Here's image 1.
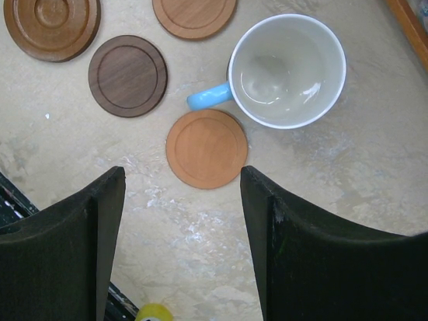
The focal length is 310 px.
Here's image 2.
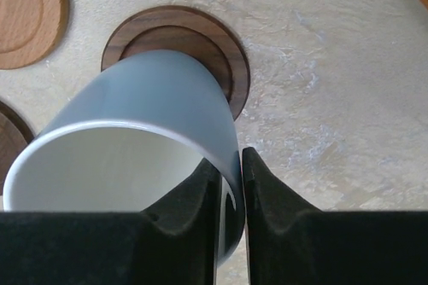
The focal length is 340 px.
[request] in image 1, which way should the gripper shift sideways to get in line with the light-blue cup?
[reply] Right
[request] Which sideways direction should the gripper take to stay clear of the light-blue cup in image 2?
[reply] Right
